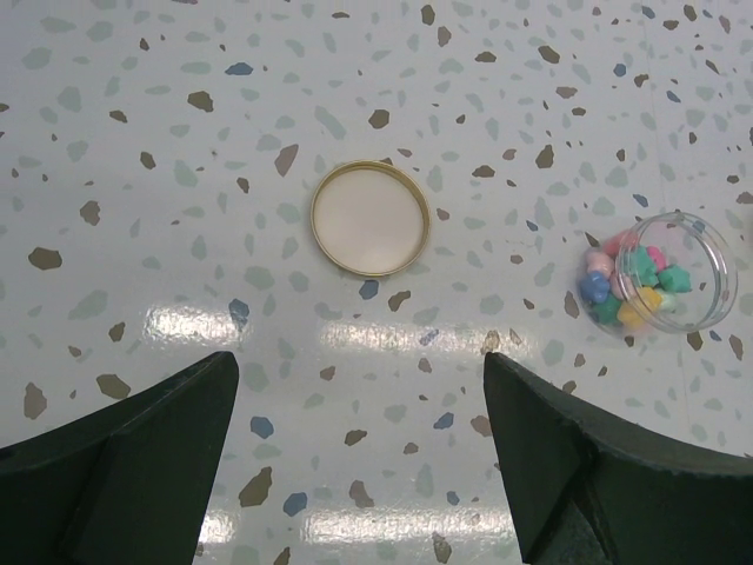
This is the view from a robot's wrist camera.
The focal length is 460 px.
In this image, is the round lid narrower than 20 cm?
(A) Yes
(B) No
A

